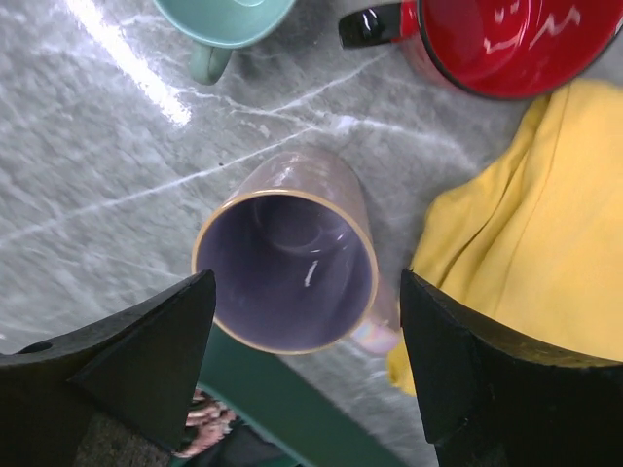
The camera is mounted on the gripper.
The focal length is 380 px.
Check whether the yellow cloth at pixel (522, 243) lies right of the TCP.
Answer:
yes
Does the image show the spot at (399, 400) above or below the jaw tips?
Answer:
The spot at (399, 400) appears below the jaw tips in the image.
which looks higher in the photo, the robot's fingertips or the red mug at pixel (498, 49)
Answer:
The red mug at pixel (498, 49) is higher in the photo.
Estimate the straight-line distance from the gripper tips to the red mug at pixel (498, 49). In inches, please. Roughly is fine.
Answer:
Around 8 inches to the red mug at pixel (498, 49).
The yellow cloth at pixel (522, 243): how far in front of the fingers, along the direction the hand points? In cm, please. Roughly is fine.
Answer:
About 7 centimeters.
